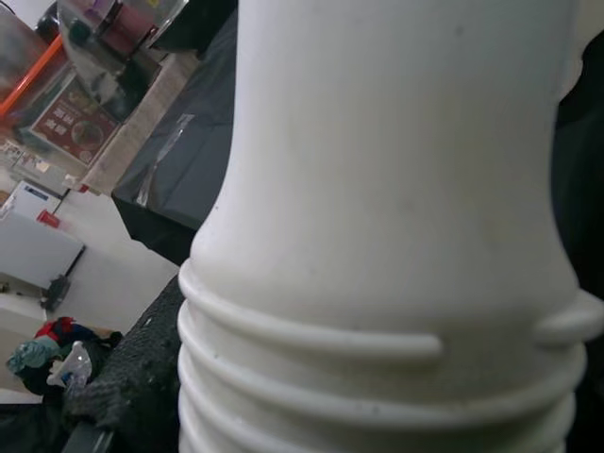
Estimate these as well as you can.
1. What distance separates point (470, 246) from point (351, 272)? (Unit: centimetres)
Best guess: 3.2 cm.
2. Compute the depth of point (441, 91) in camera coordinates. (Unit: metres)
The depth is 0.091 m.
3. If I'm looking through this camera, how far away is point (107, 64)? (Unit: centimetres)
I'd estimate 112.8 cm.
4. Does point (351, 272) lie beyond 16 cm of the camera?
Nope.
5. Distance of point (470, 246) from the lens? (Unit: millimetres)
Around 91 mm.
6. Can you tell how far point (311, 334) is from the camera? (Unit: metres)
Estimated at 0.077 m.
